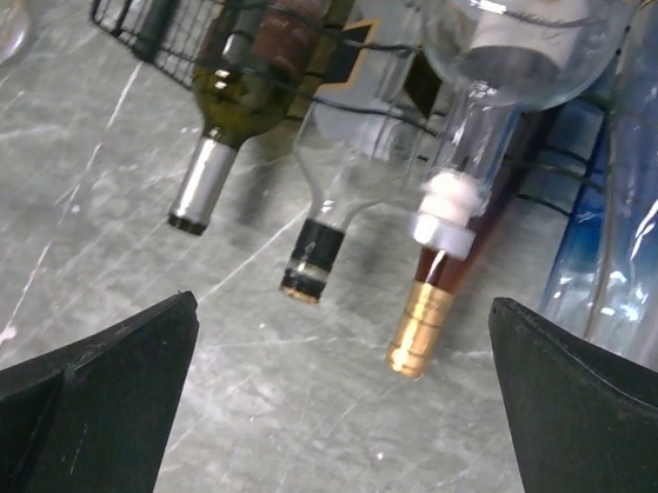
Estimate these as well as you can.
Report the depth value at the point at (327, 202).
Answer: ~0.337 m
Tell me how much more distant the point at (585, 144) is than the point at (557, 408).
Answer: ~0.262 m
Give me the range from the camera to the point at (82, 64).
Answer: ~0.473 m
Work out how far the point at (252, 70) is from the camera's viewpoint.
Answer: ~0.351 m
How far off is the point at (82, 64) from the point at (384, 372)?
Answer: ~0.382 m
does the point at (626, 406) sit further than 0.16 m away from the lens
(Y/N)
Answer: N
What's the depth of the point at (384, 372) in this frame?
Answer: ~0.387 m
